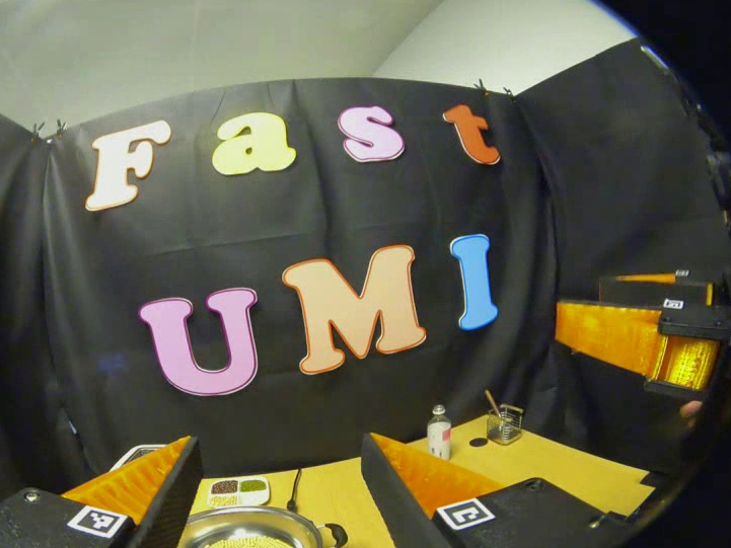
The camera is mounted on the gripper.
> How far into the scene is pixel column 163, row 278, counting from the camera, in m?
0.669 metres.
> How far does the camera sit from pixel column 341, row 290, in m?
0.775 metres.
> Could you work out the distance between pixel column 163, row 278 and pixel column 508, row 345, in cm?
100.6 centimetres.
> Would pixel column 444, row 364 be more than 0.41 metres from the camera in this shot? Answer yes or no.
Yes.
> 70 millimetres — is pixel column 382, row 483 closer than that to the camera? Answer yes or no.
No.
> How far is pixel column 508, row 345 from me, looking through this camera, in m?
0.930 metres.
